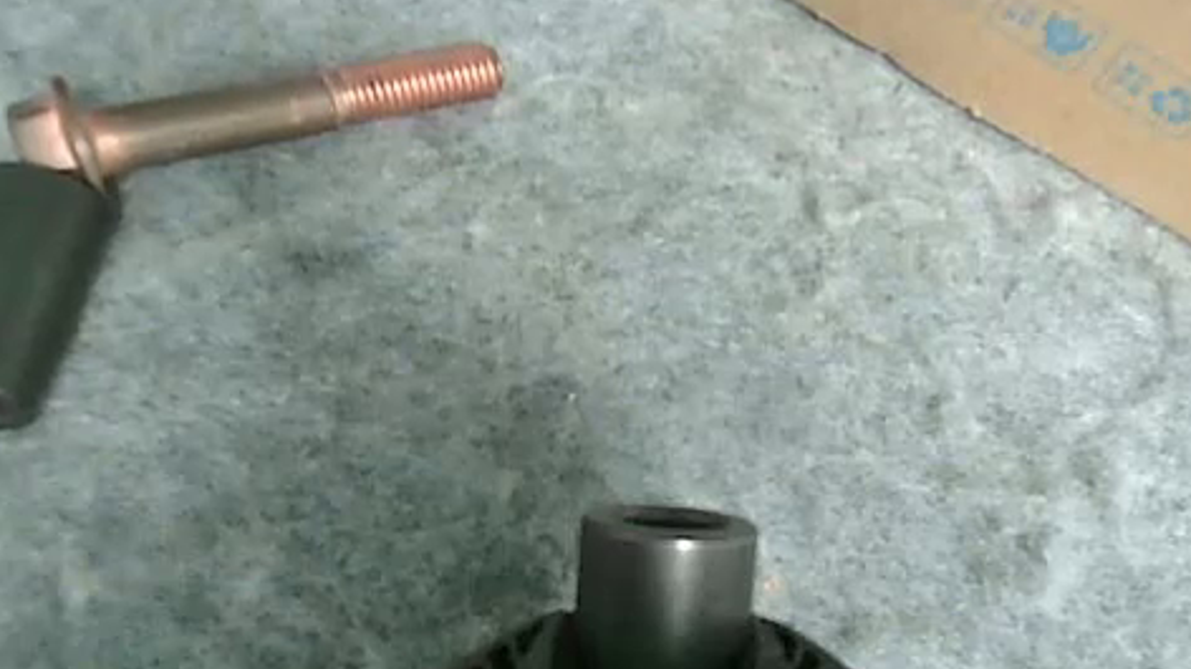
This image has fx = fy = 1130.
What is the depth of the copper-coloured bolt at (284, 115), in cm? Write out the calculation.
Real size: about 6.9 cm
Endpoints: (12, 139), (480, 99)
Apparent size = sqrt((480 - 12)^2 + (139 - 99)^2) = 470 px
Distance = focal length * real size / apparent size = 1130 * 6.9 / 470 = 16.6 cm
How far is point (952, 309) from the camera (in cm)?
20.1
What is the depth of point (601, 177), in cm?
19.4
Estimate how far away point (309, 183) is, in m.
0.182
